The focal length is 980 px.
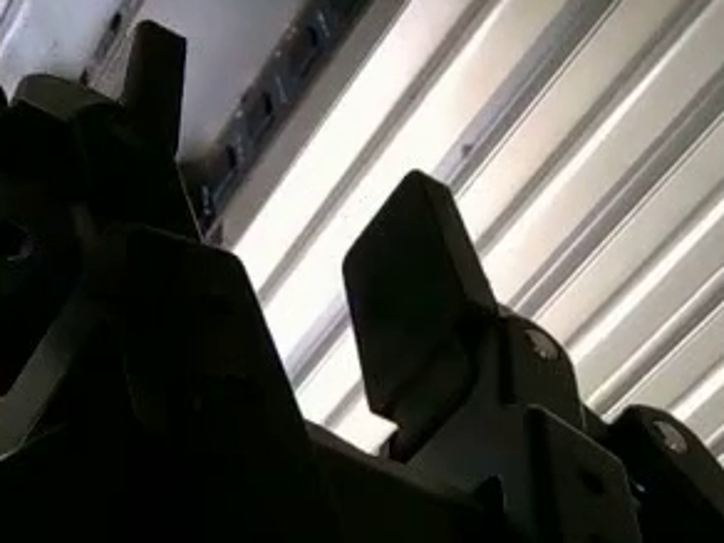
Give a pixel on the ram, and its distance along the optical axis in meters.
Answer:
[308,53], 0.194 meters

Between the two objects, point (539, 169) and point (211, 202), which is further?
point (539, 169)

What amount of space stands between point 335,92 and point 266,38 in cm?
2.3

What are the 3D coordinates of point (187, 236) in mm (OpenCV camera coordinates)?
(-20, -4, 111)

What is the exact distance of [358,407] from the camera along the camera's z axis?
0.28 metres

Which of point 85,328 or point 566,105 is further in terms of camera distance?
point 566,105

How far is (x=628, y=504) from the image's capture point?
97mm

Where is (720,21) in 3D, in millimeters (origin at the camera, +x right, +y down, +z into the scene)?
(80, -57, 226)

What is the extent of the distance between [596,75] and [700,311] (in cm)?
7.9

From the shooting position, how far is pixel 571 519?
0.09 metres

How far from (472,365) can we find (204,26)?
4.50 inches

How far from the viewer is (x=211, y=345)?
0.09m

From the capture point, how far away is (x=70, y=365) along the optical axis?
93mm

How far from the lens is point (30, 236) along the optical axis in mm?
104

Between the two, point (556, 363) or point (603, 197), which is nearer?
point (556, 363)

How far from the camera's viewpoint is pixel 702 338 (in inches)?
11.02

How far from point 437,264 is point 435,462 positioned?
0.098 ft

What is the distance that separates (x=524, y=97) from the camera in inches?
9.14
